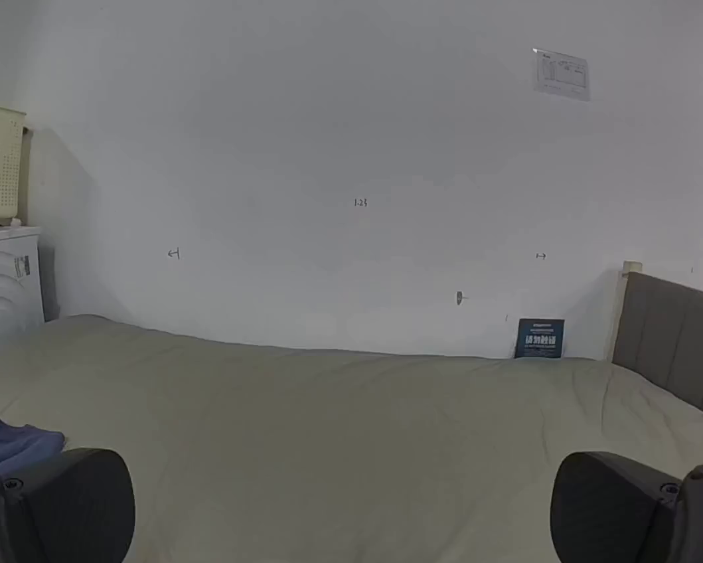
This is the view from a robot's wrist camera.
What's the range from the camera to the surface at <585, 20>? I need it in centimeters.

97.5 centimeters

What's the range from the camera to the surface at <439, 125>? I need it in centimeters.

109.4 centimeters

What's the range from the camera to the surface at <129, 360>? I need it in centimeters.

89.9 centimeters

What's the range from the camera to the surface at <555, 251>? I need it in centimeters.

113.4 centimeters

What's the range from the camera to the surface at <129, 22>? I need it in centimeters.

107.6 centimeters

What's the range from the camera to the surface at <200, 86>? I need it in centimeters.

111.2 centimeters

